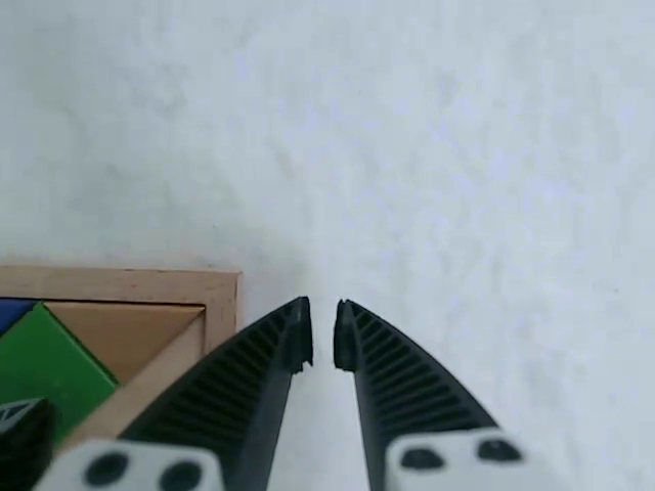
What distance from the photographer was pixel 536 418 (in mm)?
153

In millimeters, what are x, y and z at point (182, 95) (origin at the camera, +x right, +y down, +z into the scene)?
(-49, -48, 149)

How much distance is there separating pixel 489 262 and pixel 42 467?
15.0cm

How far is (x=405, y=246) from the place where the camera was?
5.94 inches

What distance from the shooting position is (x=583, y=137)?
14.8cm

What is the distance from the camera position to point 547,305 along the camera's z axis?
0.151 m

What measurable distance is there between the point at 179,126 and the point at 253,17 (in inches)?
1.64

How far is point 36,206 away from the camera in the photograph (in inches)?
5.96

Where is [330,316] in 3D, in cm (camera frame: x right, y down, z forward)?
(-0.2, 2.3, 15.3)

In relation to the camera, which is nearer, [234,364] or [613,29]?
[234,364]

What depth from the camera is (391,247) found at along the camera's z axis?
15.1 centimetres

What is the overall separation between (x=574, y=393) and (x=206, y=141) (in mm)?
146

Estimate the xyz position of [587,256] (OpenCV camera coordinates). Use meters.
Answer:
(0.081, 0.003, 0.150)

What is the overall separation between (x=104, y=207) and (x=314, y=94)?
0.254ft

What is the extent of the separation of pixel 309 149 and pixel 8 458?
124mm

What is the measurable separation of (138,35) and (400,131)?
89 millimetres

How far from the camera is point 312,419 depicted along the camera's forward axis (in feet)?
0.509

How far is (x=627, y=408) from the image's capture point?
6.01 inches

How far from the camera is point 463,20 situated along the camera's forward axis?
0.146 m

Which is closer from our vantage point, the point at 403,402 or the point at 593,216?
the point at 403,402

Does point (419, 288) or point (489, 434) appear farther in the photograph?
point (419, 288)
